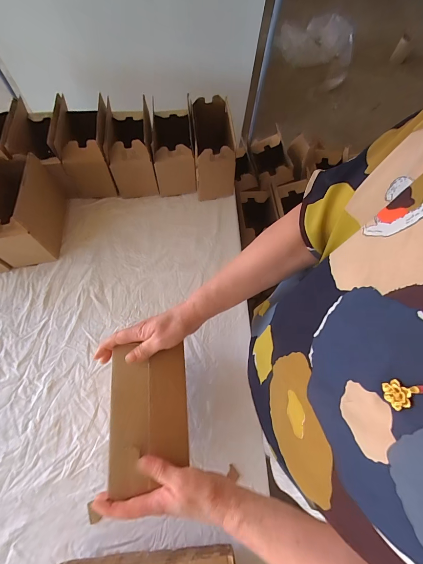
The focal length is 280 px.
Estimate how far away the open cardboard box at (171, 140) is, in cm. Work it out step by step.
Opposite edges: (152, 100), (162, 197)
True span ≈ 28.2 cm
Span in the image = √((162 - 152)² + (197 - 100)²) = 98 px
Depth = focal length · true span / span in the image = 280 · 28.2 / 98 = 80.6 cm
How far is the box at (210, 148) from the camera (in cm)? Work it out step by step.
Opposite edges: (213, 96), (221, 198)
True span ≈ 29.3 cm
Span in the image = √((221 - 213)² + (198 - 96)²) = 102 px
Depth = focal length · true span / span in the image = 280 · 29.3 / 102 = 80.4 cm
